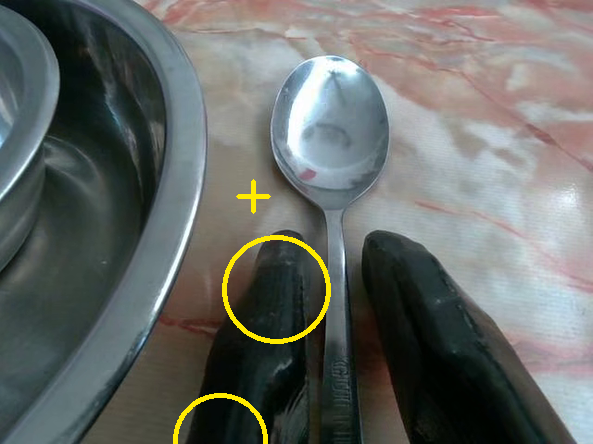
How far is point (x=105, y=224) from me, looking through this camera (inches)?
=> Approximately 4.3 inches.
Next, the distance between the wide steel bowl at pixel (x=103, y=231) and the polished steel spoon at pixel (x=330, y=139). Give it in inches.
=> Approximately 3.2 inches.
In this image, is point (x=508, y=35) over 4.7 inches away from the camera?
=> Yes.
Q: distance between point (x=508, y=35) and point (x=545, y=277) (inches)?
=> Approximately 5.2 inches.
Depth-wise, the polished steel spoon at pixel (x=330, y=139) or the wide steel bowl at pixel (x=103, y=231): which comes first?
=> The wide steel bowl.
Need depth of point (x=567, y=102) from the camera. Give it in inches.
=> Approximately 6.1 inches.
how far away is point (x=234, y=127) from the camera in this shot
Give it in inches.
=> Approximately 5.4 inches.
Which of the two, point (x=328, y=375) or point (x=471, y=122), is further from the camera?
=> Point (x=471, y=122).
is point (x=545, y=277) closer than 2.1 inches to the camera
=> No.
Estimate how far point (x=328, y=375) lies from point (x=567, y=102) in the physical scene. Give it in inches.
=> Approximately 6.0 inches.
